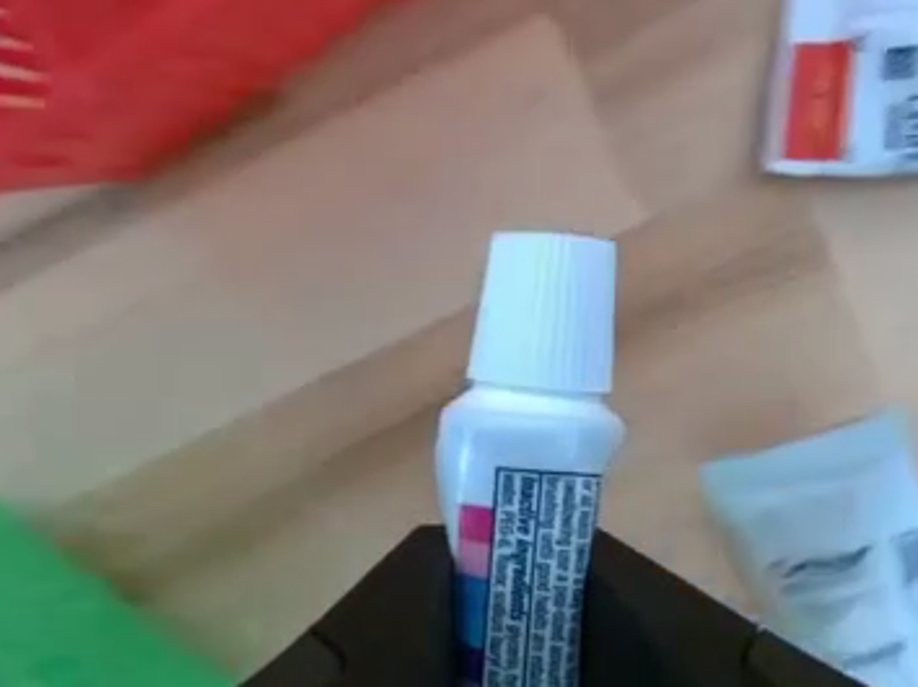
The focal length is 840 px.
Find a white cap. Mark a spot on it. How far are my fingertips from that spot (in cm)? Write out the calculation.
Where the fingertips would meet: pixel (512, 572), depth ≈ 11.0 cm
White cap: pixel (543, 309), depth ≈ 9.5 cm
Forward = object depth − fingertip depth = 9.5 − 11.0 = -1.5 cm
Right of the fingertips ≈ 0.2 cm
Down from the fingertips ≈ -3.2 cm
Distance = √(forward² + right² + down²) = √((-1.5)² + 0.2² + (-3.2)²) = 3.5 cm
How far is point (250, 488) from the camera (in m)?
0.17
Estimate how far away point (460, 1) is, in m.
0.15
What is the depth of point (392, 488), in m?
0.17
